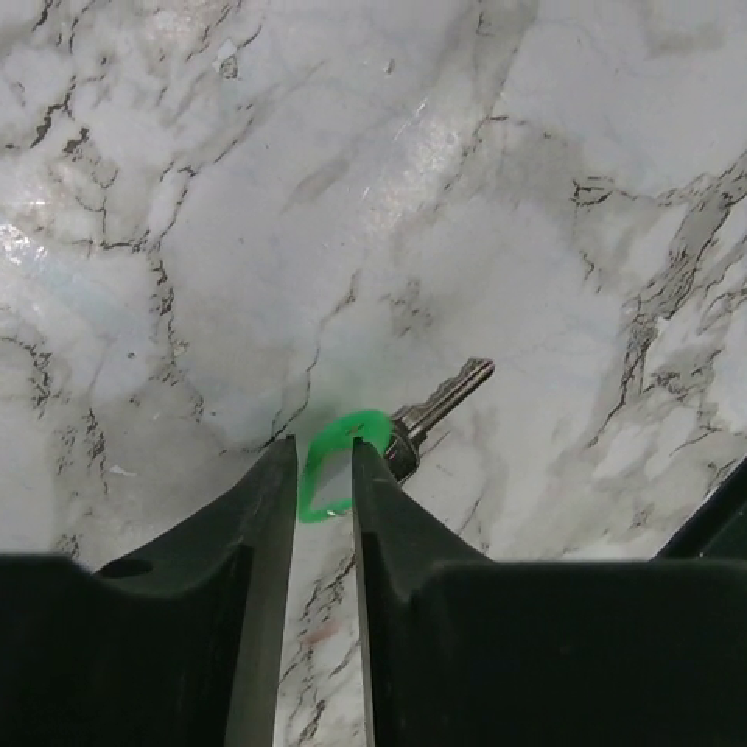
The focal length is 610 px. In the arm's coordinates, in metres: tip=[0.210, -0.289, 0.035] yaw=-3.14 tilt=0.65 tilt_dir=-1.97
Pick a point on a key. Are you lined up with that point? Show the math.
Key: pixel (416, 419)
Spot straight below the gripper: (305, 429)
Gap right in the picture ~ 0.033 m
Gap up in the picture ~ -0.001 m
Picture right, in the arm's axes = (cos(yaw), sin(yaw)) = (cos(-3.14), sin(-3.14)) = (-1.000, -0.002)
Picture up, in the arm's axes = (-sin(yaw), cos(yaw)) = (0.002, -1.000)
Move = gap right * picture right + gap up * picture up = 0.033 * (-1.000, -0.002) + (-0.001) * (0.002, -1.000) = (-0.033, 0.001) m
Goal = tip + move = (0.210, -0.289) + (-0.033, 0.001) = (0.177, -0.288) m
Length of the move = sqrt((-0.033)**2 + 0.001**2) = 0.033 m
Lined up (within 0.02 m)? 0.033 >= 0.02, so no
